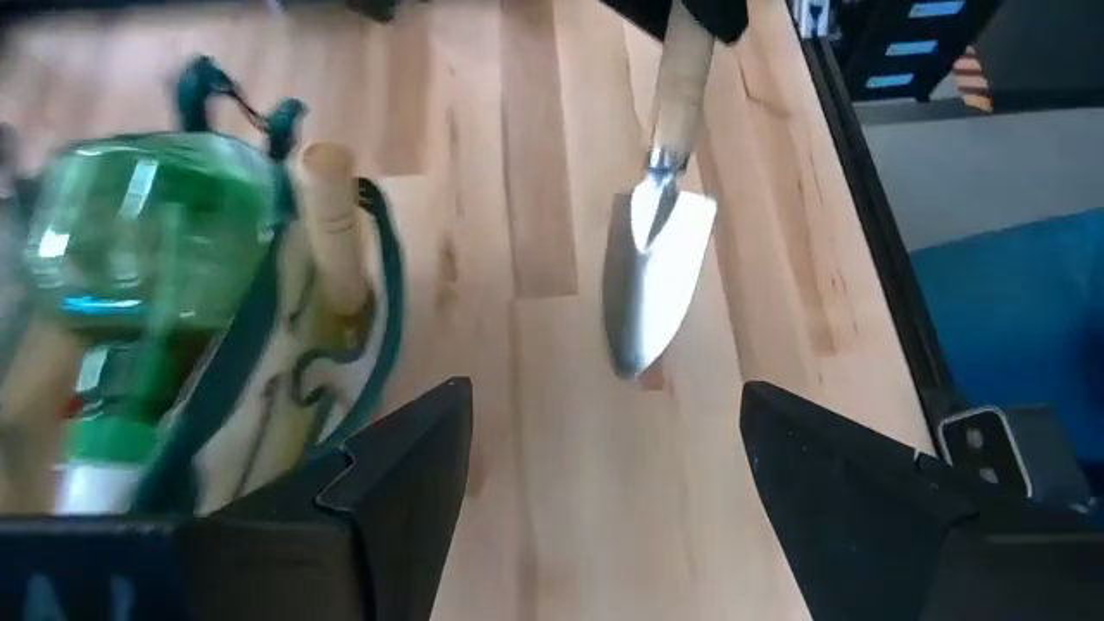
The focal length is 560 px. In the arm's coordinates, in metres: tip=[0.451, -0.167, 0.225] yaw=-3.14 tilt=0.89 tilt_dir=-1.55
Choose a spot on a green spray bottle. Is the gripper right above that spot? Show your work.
Green spray bottle: at (121, 278)
Going straight down, the gripper lands at: (586, 559)
Error right in the picture ≈ -0.165 m
Error up in the picture ≈ 0.071 m
Picture right, in the arm's axes = (cos(yaw), sin(yaw)) = (cos(-3.14), sin(-3.14)) = (-1.000, -0.002)
Picture up, in the arm's axes = (-sin(yaw), cos(yaw)) = (0.002, -1.000)
Move = error right * picture right + error up * picture up = -0.165 * (-1.000, -0.002) + 0.071 * (0.002, -1.000) = (0.165, -0.071) m
Goal = tip + move = (0.451, -0.167) + (0.165, -0.071) = (0.616, -0.238) m
Distance to move = sqrt(0.165^2 + (-0.071)^2) = 0.180 m
Lined up (within 0.02 m)? 0.180 >= 0.02, so no
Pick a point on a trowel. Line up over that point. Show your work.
Trowel: at (659, 259)
Going straight down, the gripper lands at: (586, 559)
Error right in the picture ≈ 0.026 m
Error up in the picture ≈ 0.080 m
Picture right, in the arm's axes = (cos(yaw), sin(yaw)) = (cos(-3.14), sin(-3.14)) = (-1.000, -0.002)
Picture up, in the arm's axes = (-sin(yaw), cos(yaw)) = (0.002, -1.000)
Move = error right * picture right + error up * picture up = 0.026 * (-1.000, -0.002) + 0.080 * (0.002, -1.000) = (-0.026, -0.080) m
Goal = tip + move = (0.451, -0.167) + (-0.026, -0.080) = (0.425, -0.247) m
Distance to move = sqrt((-0.026)^2 + (-0.080)^2) = 0.084 m
Lined up already (within 0.02 m)? 0.084 >= 0.02, so no
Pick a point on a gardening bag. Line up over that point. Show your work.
Gardening bag: at (313, 364)
Going straight down, the gripper lands at: (586, 559)
Error right in the picture ≈ -0.109 m
Error up in the picture ≈ 0.057 m
Picture right, in the arm's axes = (cos(yaw), sin(yaw)) = (cos(-3.14), sin(-3.14)) = (-1.000, -0.002)
Picture up, in the arm's axes = (-sin(yaw), cos(yaw)) = (0.002, -1.000)
Move = error right * picture right + error up * picture up = -0.109 * (-1.000, -0.002) + 0.057 * (0.002, -1.000) = (0.109, -0.057) m
Goal = tip + move = (0.451, -0.167) + (0.109, -0.057) = (0.560, -0.224) m
Distance to move = sqrt(0.109^2 + (-0.057)^2) = 0.123 m
Lined up already (within 0.02 m)? 0.123 >= 0.02, so no
